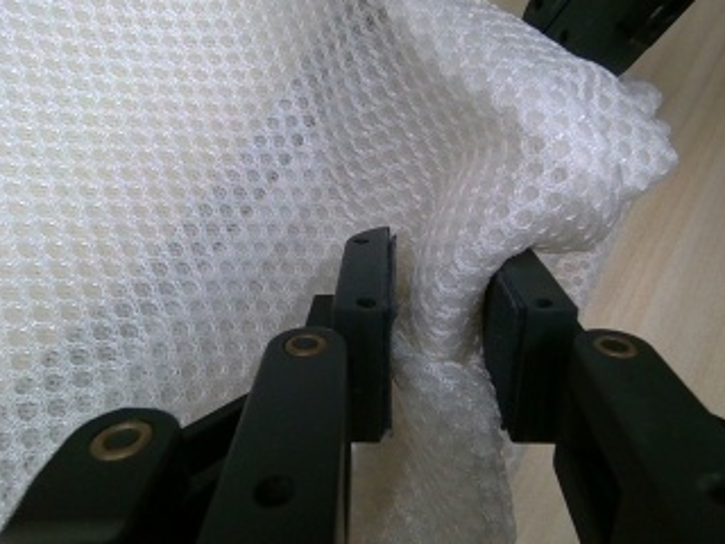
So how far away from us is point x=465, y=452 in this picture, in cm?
Point x=465, y=452 sits about 8.6 cm away.

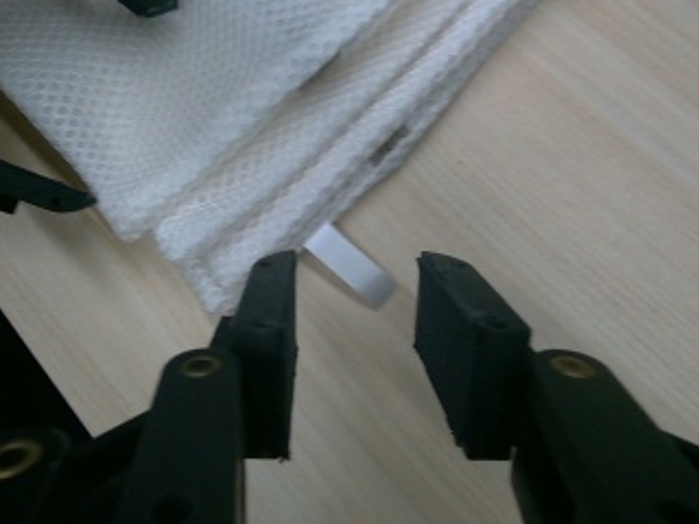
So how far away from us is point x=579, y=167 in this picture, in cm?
Point x=579, y=167 sits about 15.3 cm away.

